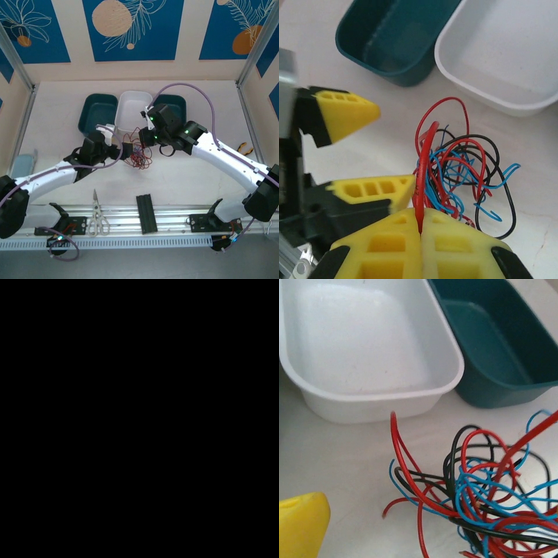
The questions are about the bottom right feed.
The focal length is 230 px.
how much do we shift the wrist sideways to center the fingers on the dark teal tray near (514, 372)
Answer in m. Answer in a sentence. Answer: The lateral move that lines the hand up with the dark teal tray near (514, 372) is 0.116 meters right.
For alignment with the white plastic tray near (369, 389), what lateral step should the arm take? Answer in m. Answer in a sentence. Answer: The off-center distance of the white plastic tray near (369, 389) from the gripper centerline is 0.081 meters left.
Does the TCP fall short of the dark teal tray near (514, 372) after 0.41 meters along its heading? Return a boolean. Answer: False
